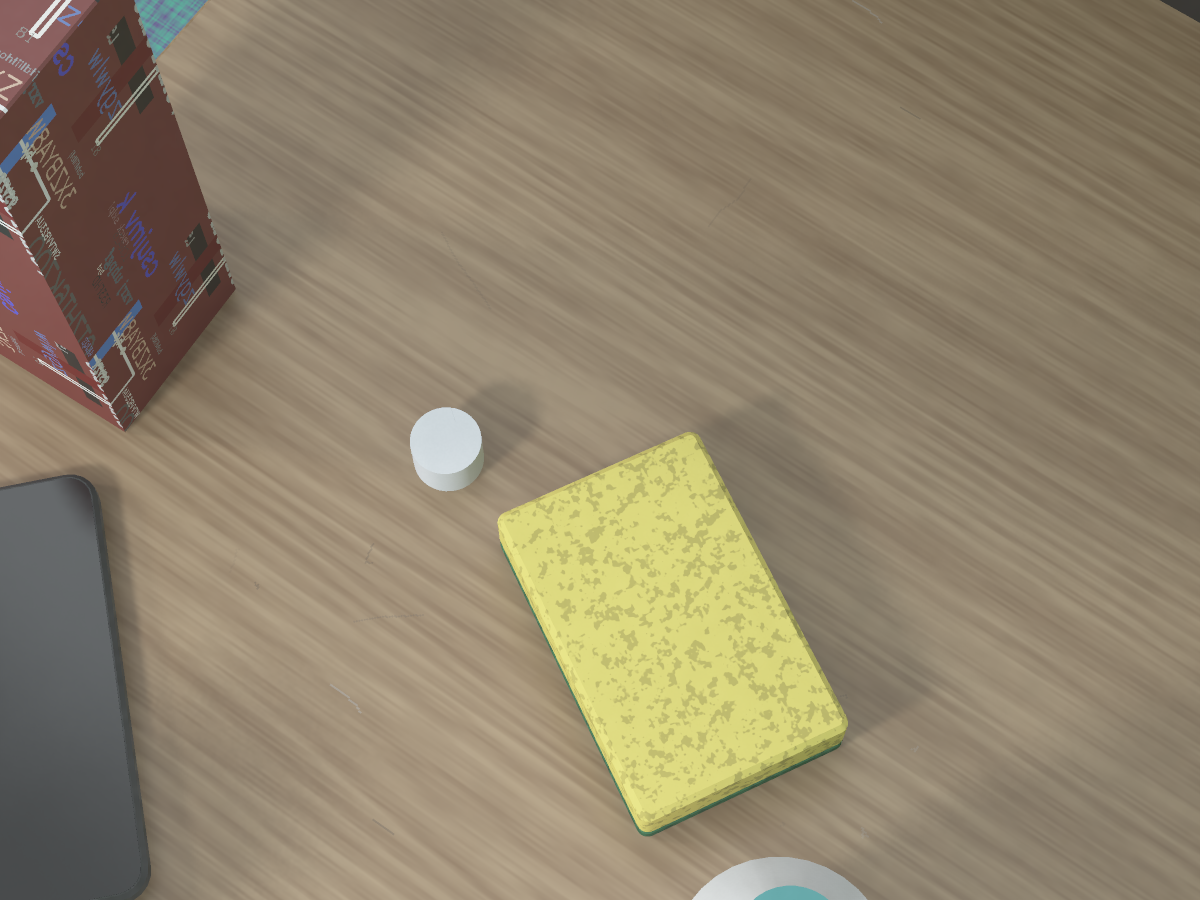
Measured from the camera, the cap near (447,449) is 31.0 inches away.
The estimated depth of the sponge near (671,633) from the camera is 29.7 inches.
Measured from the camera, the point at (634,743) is 29.2 inches away.
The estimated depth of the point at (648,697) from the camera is 29.4 inches.
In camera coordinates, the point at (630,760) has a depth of 29.1 inches.
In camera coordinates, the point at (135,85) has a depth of 26.8 inches.
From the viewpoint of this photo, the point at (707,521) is 30.2 inches away.
